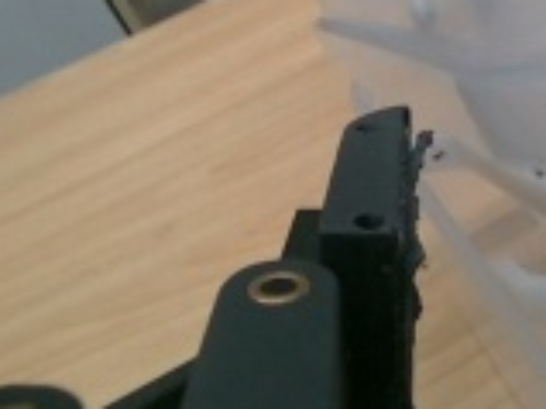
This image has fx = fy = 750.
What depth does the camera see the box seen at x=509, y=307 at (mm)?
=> Around 256 mm.
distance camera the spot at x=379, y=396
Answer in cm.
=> About 8.3 cm from the camera.
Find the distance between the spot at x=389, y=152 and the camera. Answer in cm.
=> Around 9.5 cm.
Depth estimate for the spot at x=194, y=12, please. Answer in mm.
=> Looks like 519 mm.
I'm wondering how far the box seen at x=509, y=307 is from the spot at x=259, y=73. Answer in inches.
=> Roughly 9.1 in in a straight line.
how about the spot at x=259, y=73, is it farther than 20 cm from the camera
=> Yes
